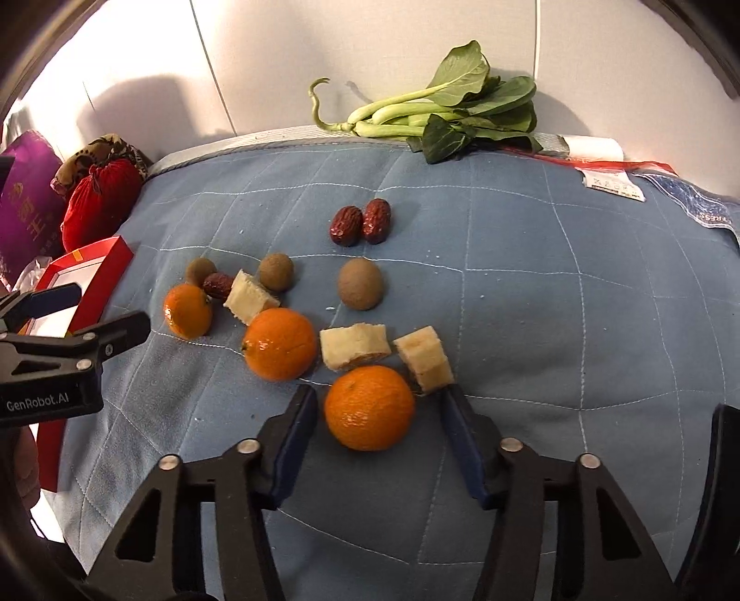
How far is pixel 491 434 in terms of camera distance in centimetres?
8.0

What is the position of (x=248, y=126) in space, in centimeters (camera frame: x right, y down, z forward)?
(-17.8, -26.5, 30.1)

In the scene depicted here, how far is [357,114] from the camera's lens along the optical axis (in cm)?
23.4

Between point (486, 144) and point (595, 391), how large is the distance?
21.4 centimetres

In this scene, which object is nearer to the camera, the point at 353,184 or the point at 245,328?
the point at 245,328

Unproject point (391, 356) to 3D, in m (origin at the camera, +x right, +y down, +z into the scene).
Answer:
(0.007, 0.018, 0.125)

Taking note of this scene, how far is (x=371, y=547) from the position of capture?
0.079 metres

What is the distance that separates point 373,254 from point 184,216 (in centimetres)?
20.3

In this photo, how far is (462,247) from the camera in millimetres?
151

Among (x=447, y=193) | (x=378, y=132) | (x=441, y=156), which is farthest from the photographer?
(x=378, y=132)

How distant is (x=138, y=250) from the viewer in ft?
0.682

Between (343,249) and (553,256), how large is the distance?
0.124 metres

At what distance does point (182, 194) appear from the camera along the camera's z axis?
243 mm

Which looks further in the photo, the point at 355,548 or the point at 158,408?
the point at 158,408

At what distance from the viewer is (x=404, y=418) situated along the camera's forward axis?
97 mm

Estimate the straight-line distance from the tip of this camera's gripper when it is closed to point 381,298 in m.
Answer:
0.048

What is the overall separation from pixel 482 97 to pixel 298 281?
215 mm

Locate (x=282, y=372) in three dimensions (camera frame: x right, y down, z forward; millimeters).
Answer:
(-41, 24, 118)

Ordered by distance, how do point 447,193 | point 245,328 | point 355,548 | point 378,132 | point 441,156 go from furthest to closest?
point 378,132 > point 441,156 > point 447,193 > point 245,328 > point 355,548

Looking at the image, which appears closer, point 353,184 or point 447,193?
point 447,193

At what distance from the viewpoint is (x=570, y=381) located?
104 millimetres

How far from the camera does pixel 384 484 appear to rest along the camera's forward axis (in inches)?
3.72

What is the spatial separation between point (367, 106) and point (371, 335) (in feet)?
0.794

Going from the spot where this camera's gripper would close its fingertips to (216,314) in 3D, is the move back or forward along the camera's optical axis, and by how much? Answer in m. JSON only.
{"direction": "forward", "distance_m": 0.027}

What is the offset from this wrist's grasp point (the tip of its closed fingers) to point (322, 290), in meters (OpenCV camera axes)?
(-0.030, -0.051, 0.024)

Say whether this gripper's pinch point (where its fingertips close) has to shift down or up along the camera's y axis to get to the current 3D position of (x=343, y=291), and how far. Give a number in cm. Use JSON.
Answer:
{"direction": "up", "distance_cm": 4.9}

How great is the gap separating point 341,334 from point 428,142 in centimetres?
17.0
